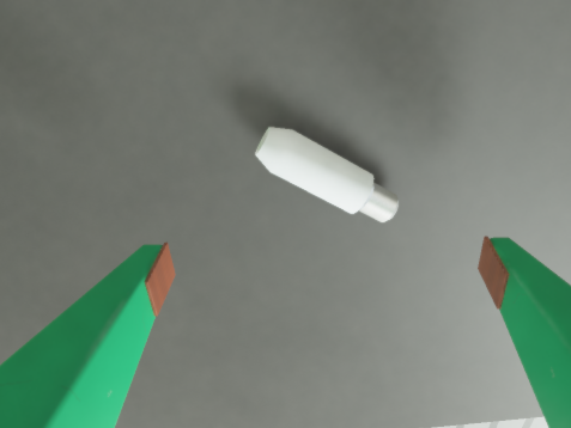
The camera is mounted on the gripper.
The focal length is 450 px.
What's the depth to the plug at pixel [325, 173]? Give it in mm. Digits only. 149
Length of the straight line joining the plug at pixel [325, 173] and pixel [378, 332]? Give it in mm. Digits only. 114
Which lies at a shorter distance from the camera: pixel [265, 79] or pixel [438, 370]? pixel [265, 79]
From this vantage point, how far off is pixel [378, 332]? Give it in mm. Digits only. 228
Along the viewing direction, how far away is pixel [231, 183]? Give it in mm. Digits only. 176
